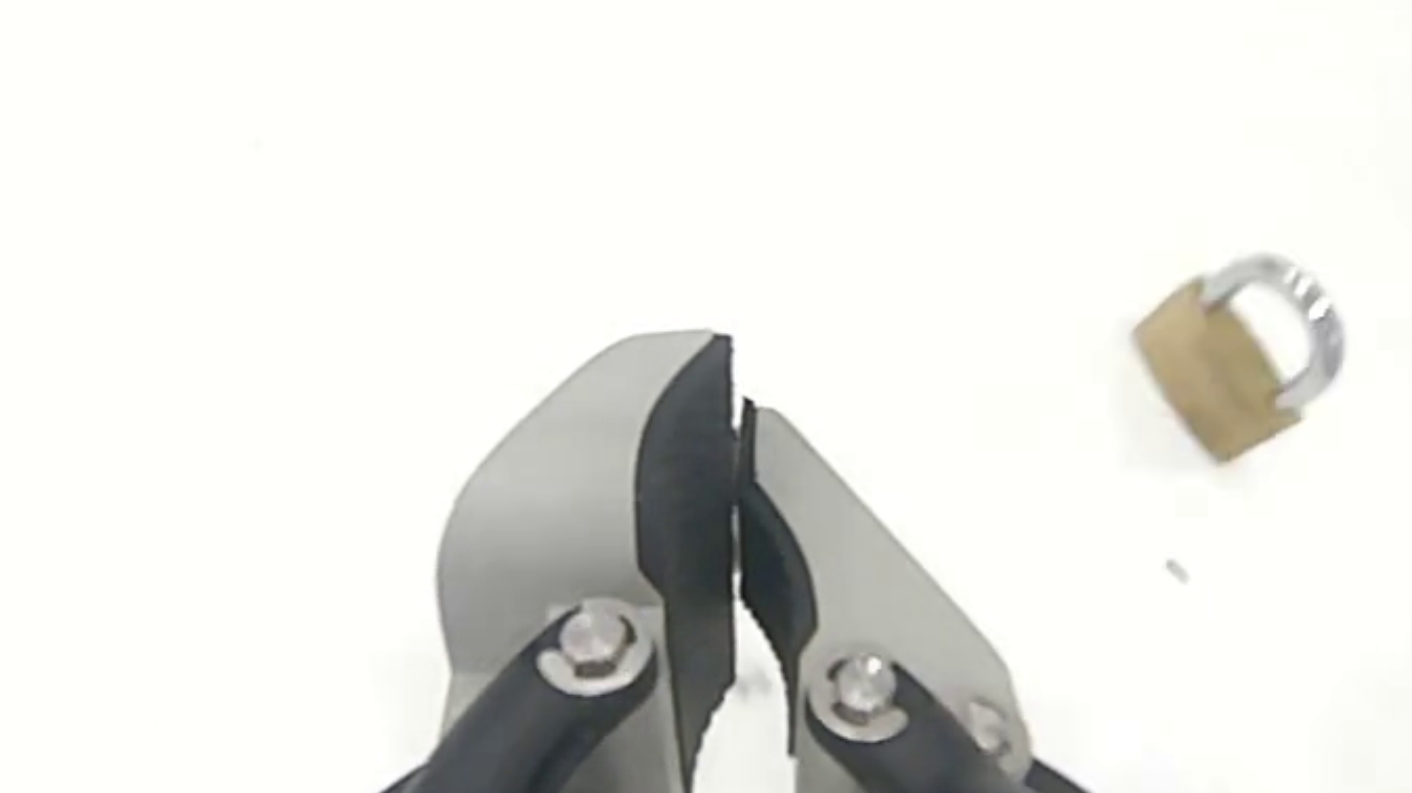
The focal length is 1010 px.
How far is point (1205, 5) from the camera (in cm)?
32.4
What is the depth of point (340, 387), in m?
0.269
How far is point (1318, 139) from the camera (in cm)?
31.3
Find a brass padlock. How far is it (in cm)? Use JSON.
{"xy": [1207, 359], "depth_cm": 25.5}
